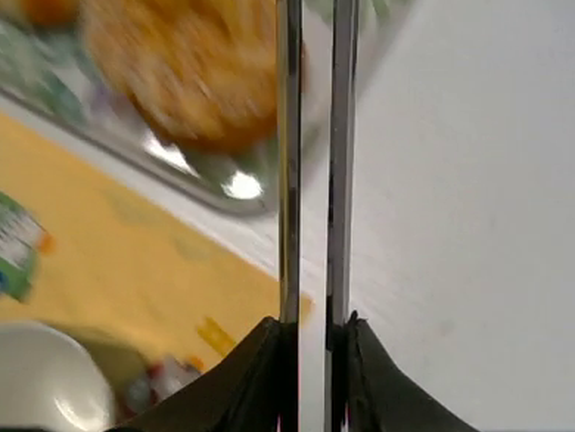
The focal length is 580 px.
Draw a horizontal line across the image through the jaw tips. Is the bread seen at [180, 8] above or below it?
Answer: above
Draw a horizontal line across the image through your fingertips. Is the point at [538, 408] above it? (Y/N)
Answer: N
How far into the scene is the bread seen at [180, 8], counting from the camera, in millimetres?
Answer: 312 mm
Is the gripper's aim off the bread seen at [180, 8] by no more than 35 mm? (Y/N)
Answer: N
